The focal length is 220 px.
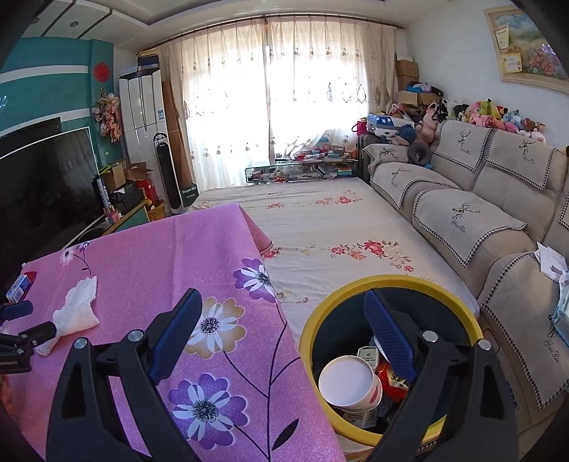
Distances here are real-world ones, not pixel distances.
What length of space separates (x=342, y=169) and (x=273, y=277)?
5.806 feet

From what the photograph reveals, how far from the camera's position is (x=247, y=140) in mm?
2552

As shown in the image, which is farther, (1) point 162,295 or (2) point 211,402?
(1) point 162,295

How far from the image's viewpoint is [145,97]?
174.9 cm

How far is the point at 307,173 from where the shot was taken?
2392 millimetres

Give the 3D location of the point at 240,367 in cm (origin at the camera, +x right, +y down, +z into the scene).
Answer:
(-3.5, 11.1, 15.2)

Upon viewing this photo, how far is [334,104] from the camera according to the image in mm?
2320

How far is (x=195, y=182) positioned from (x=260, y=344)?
9.387ft

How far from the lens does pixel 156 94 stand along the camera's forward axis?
1.816 metres

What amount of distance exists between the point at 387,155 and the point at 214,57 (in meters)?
2.335

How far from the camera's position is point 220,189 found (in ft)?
7.998

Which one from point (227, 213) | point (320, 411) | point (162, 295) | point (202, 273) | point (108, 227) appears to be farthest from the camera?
point (108, 227)

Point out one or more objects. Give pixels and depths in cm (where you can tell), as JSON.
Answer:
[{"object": "TV", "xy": [43, 188]}, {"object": "flowered bedsheet", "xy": [320, 227], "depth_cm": 141.7}, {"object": "white paper cup", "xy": [350, 382], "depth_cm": 16.5}, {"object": "beige sofa", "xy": [480, 220]}, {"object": "yellow-rimmed black bin", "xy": [391, 284], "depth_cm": 28.0}]

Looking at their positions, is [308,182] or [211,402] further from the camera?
[308,182]

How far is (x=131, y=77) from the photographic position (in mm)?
1516

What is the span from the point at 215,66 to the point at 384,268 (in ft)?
9.163

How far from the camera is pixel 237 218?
358mm

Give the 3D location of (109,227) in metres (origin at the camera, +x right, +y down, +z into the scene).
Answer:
(-1.388, -0.036, 1.353)
